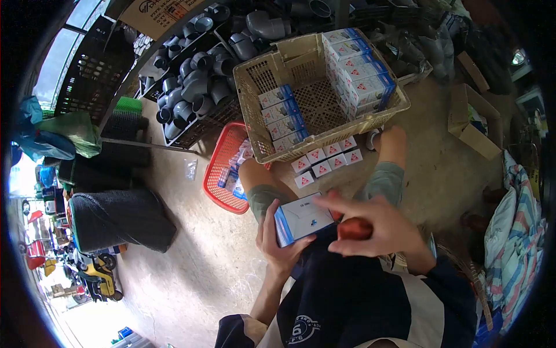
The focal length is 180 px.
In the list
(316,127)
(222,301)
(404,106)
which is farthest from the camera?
(222,301)

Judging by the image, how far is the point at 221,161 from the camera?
1.006 metres

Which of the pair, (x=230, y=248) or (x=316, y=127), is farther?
(x=230, y=248)

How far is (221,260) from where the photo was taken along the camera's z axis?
1.165 m

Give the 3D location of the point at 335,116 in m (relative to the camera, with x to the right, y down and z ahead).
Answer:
(0.221, -0.253, 0.680)

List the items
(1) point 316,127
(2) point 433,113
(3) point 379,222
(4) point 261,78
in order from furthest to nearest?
(2) point 433,113 → (1) point 316,127 → (4) point 261,78 → (3) point 379,222

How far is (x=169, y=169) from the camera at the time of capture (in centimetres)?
127.6

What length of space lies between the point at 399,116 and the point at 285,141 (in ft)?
2.897

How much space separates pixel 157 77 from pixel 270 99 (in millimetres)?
464

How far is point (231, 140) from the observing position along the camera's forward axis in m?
0.990

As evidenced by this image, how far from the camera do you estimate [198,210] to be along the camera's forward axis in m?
1.211

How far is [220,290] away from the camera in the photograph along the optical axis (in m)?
1.187

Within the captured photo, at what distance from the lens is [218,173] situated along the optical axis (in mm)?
1003

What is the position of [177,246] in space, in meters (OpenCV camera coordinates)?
(-0.915, 0.603, 1.282)

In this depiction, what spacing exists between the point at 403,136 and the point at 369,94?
7.28 inches

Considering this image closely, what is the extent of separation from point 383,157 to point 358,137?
474 mm

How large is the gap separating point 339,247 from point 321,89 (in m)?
0.688

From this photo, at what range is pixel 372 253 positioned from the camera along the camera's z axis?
195 mm

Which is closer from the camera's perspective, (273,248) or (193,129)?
(273,248)

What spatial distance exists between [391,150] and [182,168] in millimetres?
1337

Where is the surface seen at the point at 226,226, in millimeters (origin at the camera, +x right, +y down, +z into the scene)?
(-379, 332, 1146)

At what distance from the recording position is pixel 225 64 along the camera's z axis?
68.6 centimetres

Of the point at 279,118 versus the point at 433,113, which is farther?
the point at 433,113
